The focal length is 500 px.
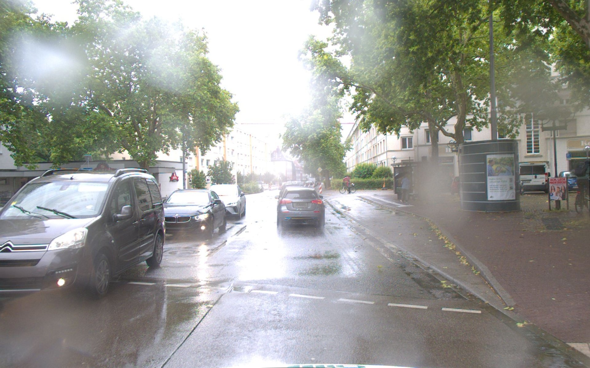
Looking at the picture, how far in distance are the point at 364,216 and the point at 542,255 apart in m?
13.9

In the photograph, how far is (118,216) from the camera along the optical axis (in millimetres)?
7417

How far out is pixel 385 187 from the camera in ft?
192

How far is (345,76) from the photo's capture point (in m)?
27.6

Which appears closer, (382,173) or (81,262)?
(81,262)

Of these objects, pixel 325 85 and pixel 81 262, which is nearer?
pixel 81 262

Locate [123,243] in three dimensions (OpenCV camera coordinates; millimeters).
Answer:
(-2697, 911, 7575)

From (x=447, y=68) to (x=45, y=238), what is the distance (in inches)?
786

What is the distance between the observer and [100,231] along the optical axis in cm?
655

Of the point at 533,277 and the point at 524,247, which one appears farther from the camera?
the point at 524,247

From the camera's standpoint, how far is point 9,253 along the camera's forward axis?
6.04m

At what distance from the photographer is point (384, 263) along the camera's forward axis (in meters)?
9.56

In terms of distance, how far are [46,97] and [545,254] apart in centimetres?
3890

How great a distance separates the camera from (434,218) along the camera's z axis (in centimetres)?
1918

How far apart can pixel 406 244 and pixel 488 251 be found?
263cm

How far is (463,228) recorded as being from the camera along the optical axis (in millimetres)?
14605

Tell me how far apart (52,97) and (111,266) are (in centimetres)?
3677

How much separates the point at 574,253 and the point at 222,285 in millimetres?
6415

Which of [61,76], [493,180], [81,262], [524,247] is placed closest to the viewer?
[81,262]

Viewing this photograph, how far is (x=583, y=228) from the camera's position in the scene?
41.4 feet

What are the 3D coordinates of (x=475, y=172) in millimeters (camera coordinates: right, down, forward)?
(7083, -343, 20011)

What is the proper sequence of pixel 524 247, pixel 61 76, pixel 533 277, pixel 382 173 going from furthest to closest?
pixel 382 173 → pixel 61 76 → pixel 524 247 → pixel 533 277

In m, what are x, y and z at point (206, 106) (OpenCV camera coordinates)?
(-8.35, -6.33, 44.41)
